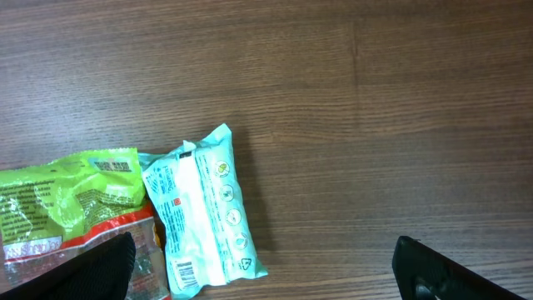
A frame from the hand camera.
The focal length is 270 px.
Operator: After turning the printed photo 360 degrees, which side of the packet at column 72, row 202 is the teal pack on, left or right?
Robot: right
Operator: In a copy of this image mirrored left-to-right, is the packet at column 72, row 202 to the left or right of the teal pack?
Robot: right
